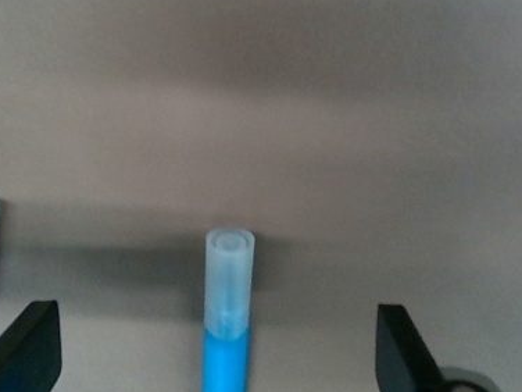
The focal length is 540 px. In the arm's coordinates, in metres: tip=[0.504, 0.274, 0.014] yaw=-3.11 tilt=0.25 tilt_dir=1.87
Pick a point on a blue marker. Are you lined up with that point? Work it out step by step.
Blue marker: at (226, 350)
Spot straight below the gripper: (224, 292)
Error right in the picture ≈ -0.001 m
Error up in the picture ≈ -0.024 m
Picture right, in the arm's axes = (cos(yaw), sin(yaw)) = (cos(-3.11), sin(-3.11)) = (-1.000, -0.032)
Picture up, in the arm's axes = (-sin(yaw), cos(yaw)) = (0.032, -1.000)
Move = error right * picture right + error up * picture up = -0.001 * (-1.000, -0.032) + (-0.024) * (0.032, -1.000) = (0.000, 0.024) m
New position = tip + move = (0.504, 0.274) + (0.000, 0.024) = (0.504, 0.298) m
Length of the move = sqrt(0.000^2 + 0.024^2) = 0.024 m
Lined up (within 0.02 m)? 0.024 >= 0.02, so no
